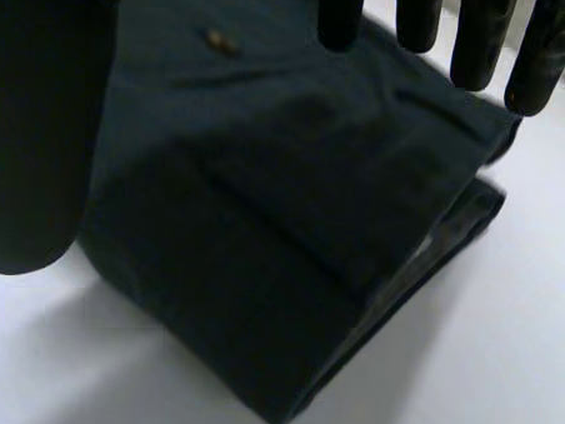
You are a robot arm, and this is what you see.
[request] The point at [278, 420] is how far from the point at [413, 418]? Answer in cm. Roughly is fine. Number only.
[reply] 4
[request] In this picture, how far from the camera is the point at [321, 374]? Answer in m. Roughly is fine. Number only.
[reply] 0.15
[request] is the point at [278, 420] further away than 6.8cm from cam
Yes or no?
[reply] Yes
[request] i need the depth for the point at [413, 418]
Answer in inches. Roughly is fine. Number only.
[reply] 6
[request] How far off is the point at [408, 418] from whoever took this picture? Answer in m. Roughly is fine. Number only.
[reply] 0.14
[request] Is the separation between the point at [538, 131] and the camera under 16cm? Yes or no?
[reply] No
